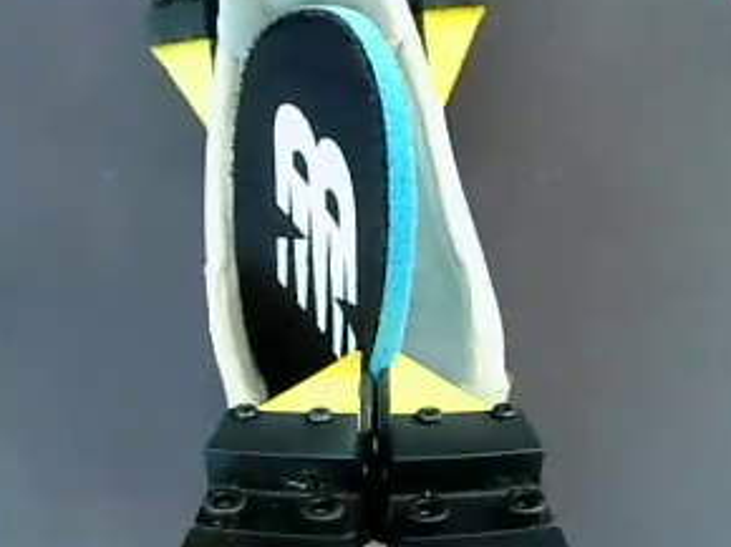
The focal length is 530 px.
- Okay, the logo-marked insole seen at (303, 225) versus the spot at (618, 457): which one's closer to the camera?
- The logo-marked insole seen at (303, 225) is closest.
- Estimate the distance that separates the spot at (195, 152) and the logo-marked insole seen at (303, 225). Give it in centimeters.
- 12.3 centimeters
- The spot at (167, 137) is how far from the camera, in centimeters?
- Roughly 21.5 centimeters from the viewpoint.
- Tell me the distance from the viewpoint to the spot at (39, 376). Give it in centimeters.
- The camera is 22.0 centimeters from the spot at (39, 376).
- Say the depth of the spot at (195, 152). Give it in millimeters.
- It's roughly 215 millimeters from the lens.
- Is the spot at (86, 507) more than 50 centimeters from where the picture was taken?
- no
